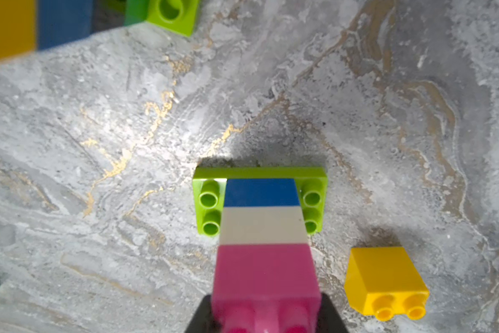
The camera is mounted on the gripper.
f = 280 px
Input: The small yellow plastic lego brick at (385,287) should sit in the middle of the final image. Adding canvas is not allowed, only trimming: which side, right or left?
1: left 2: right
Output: 1
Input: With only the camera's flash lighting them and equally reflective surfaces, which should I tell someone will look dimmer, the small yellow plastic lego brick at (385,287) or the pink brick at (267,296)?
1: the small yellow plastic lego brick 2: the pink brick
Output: 1
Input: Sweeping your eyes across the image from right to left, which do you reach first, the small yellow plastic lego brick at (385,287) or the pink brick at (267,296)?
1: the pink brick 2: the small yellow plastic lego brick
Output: 2
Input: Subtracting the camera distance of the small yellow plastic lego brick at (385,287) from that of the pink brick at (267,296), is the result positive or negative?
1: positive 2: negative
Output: 2
